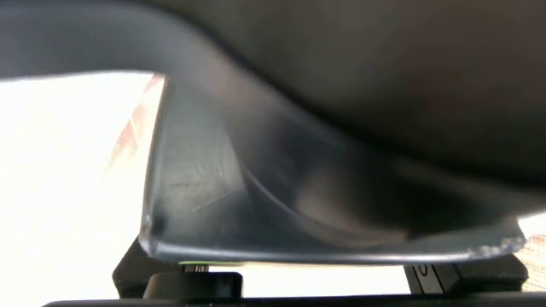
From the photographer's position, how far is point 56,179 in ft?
0.648

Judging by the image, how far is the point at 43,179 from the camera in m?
0.197
